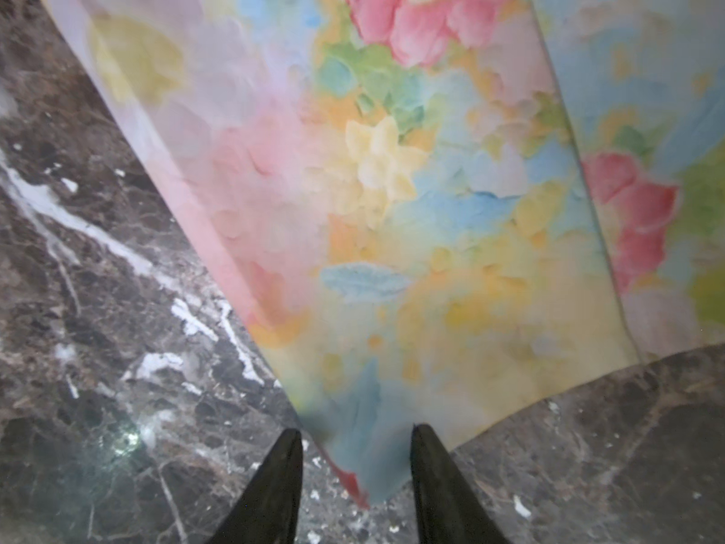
If I drew a straight line from the spot at pixel 523,325 to the spot at pixel 598,98, how long would it be (meters)? Answer: 0.066 m.
If I drew a straight line from the spot at pixel 23,391 to the spot at pixel 223,428, how long would it be (meters)? Answer: 0.082 m.
If I drew a straight line from the spot at pixel 201,283 to the spot at pixel 65,150, how long would it be (meters)? Answer: 0.060 m.
